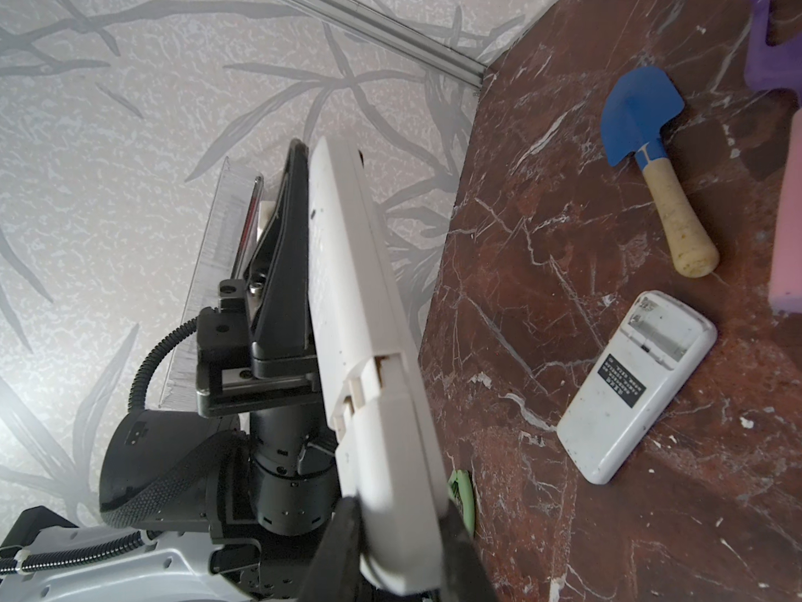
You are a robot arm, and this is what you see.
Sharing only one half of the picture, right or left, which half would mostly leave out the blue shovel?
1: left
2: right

1

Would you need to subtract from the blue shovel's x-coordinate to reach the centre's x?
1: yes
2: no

1

